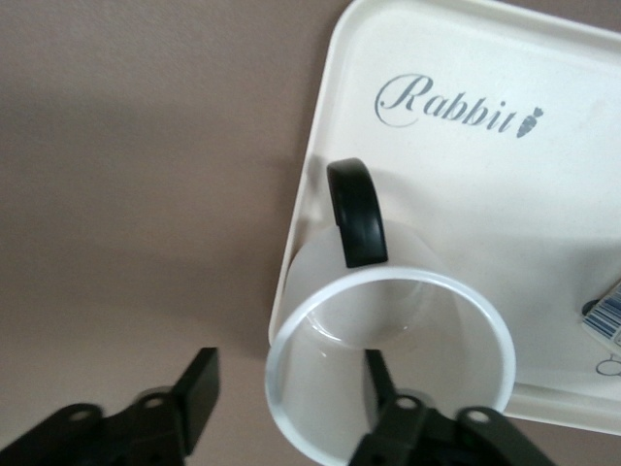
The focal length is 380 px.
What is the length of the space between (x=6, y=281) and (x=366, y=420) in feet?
0.725

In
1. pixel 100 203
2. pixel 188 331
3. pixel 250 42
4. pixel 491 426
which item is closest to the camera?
pixel 491 426

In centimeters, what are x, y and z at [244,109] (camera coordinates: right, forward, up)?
(-3.6, 19.5, 6.6)

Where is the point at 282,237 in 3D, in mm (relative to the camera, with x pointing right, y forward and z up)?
(-18, 217, 0)

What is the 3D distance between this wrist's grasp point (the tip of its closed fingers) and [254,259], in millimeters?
79

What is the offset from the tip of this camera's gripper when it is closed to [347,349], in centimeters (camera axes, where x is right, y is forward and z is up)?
(3.1, 6.6, -0.7)

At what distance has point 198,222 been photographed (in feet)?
0.700

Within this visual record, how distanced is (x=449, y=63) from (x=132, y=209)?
18.5 centimetres

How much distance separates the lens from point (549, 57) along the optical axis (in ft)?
0.612

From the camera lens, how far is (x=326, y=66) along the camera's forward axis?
179mm

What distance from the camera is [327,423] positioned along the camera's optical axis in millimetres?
164

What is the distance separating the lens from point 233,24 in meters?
0.183

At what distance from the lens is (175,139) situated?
0.199m

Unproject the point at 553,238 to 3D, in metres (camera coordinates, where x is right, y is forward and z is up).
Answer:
(0.140, 0.217, -0.001)

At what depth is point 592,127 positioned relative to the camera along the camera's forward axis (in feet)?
0.650

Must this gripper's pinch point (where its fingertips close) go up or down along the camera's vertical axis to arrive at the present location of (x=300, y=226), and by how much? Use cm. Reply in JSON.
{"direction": "up", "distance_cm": 6.8}

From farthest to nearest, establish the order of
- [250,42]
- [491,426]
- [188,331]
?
1. [188,331]
2. [250,42]
3. [491,426]

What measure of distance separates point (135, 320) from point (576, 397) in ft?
0.970

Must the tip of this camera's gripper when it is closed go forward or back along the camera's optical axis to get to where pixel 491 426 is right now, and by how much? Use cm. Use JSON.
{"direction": "back", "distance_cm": 6.3}

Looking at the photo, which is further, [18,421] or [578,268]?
[18,421]

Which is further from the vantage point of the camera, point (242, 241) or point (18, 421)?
point (18, 421)

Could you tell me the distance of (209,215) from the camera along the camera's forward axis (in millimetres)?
212

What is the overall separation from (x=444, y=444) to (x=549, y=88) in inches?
7.13

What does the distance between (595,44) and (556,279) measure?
0.128m

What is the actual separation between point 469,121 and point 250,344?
181mm

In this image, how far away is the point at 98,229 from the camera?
0.213 meters

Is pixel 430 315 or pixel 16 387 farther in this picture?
pixel 16 387
